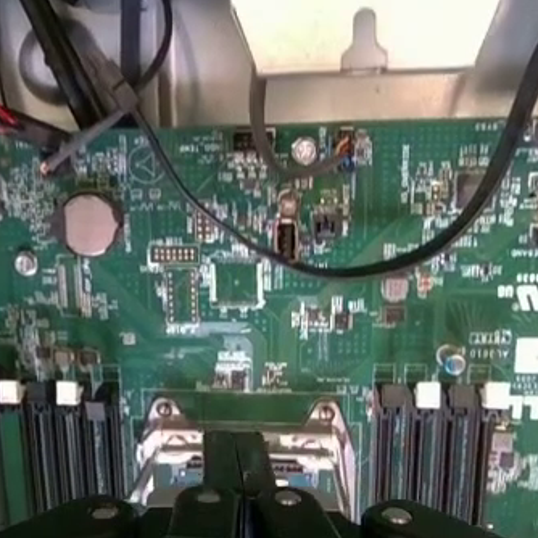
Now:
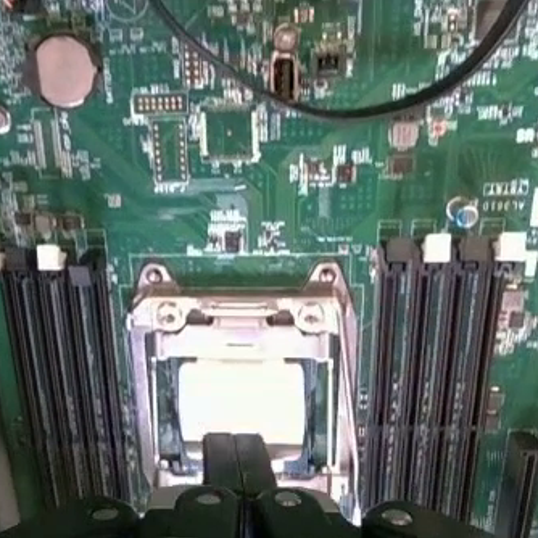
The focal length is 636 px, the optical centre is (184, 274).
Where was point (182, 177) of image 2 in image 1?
[193, 320]
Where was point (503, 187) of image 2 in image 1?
[487, 337]
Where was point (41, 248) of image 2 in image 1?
[60, 384]
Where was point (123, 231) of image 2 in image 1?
[136, 367]
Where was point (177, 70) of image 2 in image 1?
[191, 226]
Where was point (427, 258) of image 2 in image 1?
[419, 404]
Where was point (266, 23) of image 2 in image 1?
[270, 188]
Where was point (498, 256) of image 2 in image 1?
[485, 403]
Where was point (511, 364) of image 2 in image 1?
[504, 503]
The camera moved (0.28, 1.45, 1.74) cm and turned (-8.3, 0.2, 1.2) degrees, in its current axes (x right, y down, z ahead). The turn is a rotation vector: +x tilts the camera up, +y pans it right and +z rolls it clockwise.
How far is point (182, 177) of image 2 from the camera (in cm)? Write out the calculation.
Match in image 1: (193, 320)
Lens distortion: small
With the camera's turn undone = (193, 320) rotated by (8.3, -0.2, -1.2) degrees = (191, 228)
Parallax in y = 228 − 177 = 51 px
Pixels from centre = 228 − 274 = -46 px
Depth = (focal length × move down − pixels from centre × move ahead) ÷ parallax = (636 × 1.45 − (-46) × 1.74) ÷ 51 = (922.2 − (-80.04)) ÷ 51 = 1002.24 ÷ 51 = 19.7 cm
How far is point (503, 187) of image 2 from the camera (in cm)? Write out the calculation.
Match in image 1: (487, 337)
Lens distortion: small
With the camera's turn undone = (487, 337) rotated by (8.3, -0.2, -1.2) degrees = (484, 238)
Parallax in y = 238 − 187 = 51 px
Pixels from centre = 238 − 274 = -36 px
Depth = (focal length × move down − pixels from centre × move ahead) ÷ parallax = (636 × 1.45 − (-36) × 1.74) ÷ 51 = (922.2 − (-62.64)) ÷ 51 = 984.84 ÷ 51 = 19.3 cm
